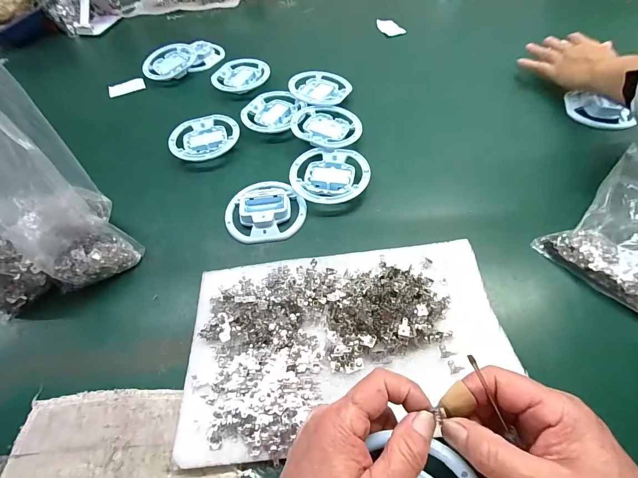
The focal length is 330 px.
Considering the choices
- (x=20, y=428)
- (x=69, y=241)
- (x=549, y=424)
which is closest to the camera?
(x=549, y=424)

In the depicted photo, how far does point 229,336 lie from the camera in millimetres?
322

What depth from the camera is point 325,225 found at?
0.424 metres

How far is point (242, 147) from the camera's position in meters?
0.510

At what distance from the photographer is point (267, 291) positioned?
0.348m

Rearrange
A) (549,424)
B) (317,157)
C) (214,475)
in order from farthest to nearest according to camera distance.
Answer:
(317,157)
(214,475)
(549,424)

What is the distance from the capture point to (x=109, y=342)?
355mm

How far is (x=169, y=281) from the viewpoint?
1.261 ft

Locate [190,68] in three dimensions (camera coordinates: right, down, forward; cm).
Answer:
(-26.4, -35.0, 67.1)

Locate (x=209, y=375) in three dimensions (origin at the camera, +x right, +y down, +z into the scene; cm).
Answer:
(-10.3, 12.8, 30.7)

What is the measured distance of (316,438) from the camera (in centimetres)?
20.3

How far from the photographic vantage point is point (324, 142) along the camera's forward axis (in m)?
0.482

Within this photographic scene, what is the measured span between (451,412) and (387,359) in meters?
0.092

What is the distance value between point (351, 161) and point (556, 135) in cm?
35.1

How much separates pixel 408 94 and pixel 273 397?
0.580m

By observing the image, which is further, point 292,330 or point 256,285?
point 256,285

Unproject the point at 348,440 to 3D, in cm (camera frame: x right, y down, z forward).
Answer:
(1.8, 12.1, 19.7)

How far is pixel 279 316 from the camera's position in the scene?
1.083ft

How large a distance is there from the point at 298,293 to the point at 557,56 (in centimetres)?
58.8

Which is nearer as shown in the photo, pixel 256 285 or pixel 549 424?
pixel 549 424

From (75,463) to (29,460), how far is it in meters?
0.045

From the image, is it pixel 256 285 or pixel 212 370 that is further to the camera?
pixel 256 285

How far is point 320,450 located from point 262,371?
117mm
